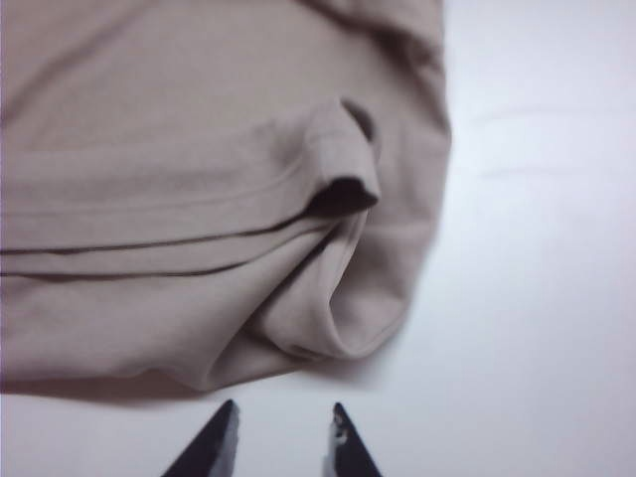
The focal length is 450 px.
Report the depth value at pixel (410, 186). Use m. approximately 0.22 m
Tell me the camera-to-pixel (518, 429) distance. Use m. approximately 0.18 m
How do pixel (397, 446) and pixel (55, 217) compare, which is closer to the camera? pixel (397, 446)
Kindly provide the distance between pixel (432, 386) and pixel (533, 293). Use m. approximately 0.06 m
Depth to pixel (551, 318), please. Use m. approximately 0.19 m
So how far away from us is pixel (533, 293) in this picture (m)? approximately 0.19 m
